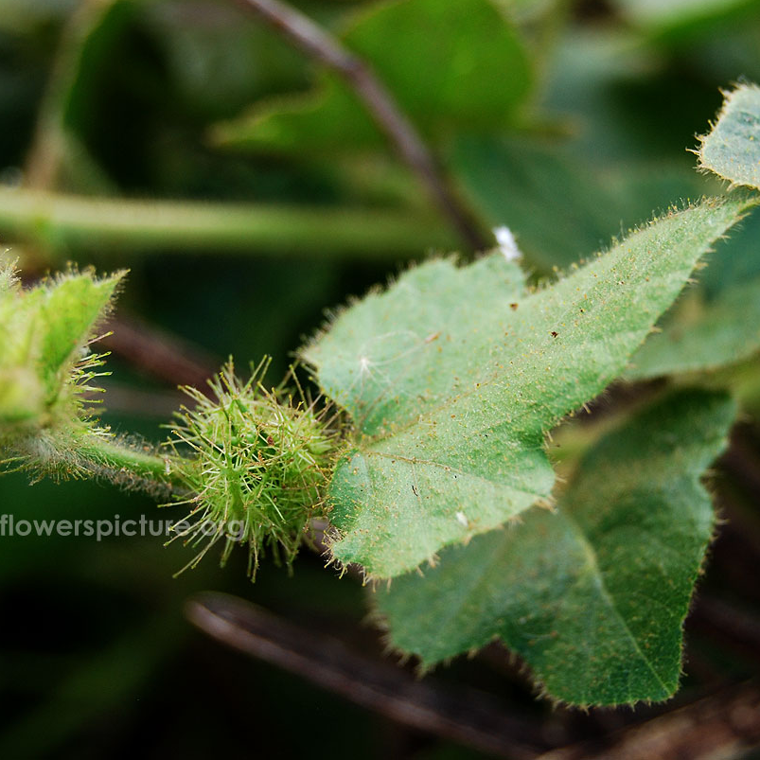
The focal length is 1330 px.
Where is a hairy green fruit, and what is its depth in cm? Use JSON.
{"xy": [253, 466], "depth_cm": 15.3}
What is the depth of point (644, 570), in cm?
17.8
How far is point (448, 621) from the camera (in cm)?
18.4
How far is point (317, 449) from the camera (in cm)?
16.1
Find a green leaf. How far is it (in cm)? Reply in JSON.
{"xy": [482, 381], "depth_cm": 16.1}
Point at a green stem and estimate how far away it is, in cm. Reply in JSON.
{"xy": [125, 460], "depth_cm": 15.4}
